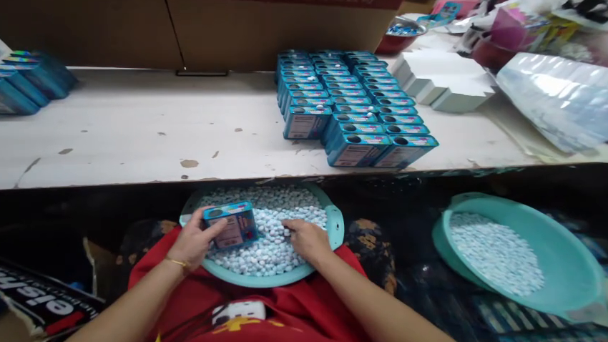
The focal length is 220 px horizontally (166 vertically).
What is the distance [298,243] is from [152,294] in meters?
0.23

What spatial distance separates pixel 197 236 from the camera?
321 millimetres

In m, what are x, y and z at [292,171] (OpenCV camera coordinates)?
(-0.024, 0.000, 0.432)

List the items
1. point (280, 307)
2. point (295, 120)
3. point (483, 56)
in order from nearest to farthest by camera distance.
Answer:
point (280, 307), point (295, 120), point (483, 56)

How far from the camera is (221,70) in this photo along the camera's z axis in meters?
0.59

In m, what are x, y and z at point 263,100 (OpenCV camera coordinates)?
(-0.106, -0.247, 0.558)

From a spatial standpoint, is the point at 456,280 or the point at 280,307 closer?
the point at 280,307

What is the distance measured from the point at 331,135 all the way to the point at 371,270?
0.32 meters

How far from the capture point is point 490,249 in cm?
69.8

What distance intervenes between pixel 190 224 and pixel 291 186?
251 mm

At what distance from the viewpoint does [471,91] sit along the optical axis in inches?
23.62

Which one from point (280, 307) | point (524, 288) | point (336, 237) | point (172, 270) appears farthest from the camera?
point (524, 288)

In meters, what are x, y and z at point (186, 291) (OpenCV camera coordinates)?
(-0.197, 0.263, 0.370)

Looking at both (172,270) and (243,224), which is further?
(243,224)

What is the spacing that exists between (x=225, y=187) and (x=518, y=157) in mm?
658

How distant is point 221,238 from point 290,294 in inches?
5.89

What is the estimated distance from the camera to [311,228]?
422mm

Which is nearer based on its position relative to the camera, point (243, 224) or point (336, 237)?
point (243, 224)

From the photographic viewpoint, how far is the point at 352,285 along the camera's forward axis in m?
0.33

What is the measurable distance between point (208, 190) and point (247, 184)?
89 mm

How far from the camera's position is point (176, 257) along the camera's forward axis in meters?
0.30

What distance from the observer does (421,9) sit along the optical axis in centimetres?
125.3

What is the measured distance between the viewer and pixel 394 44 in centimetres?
80.4
